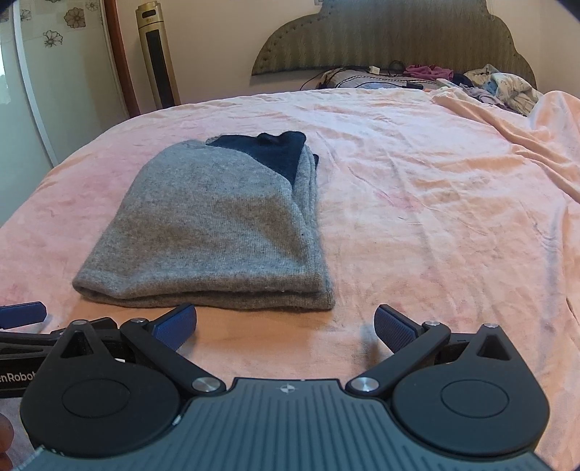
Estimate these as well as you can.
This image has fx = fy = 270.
Is it the point at (197, 175) or the point at (297, 249) that's closer to the camera? point at (297, 249)
Distance of the point at (159, 289) from the lens (centimeters)? Digits only. 16.7
Work out how far the point at (374, 116) is from the camera's viewpoint. (Unit: centimeters) Digits only. 44.1
depth from camera for the point at (461, 267)
(Unit: centimeters) Digits only. 17.4
What's the distance to the point at (79, 91) from the camera position (centimeters)? Digits only. 79.5
depth from camera for the point at (167, 88)
(Unit: centimeters) Digits only. 104.3
Distance, the point at (79, 91) to the point at (461, 267) (centimeters)? Digits only. 142.5
